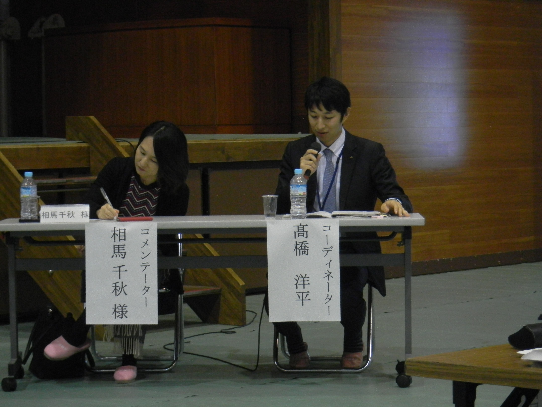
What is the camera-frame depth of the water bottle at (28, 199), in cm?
808.0
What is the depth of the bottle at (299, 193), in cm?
810.0
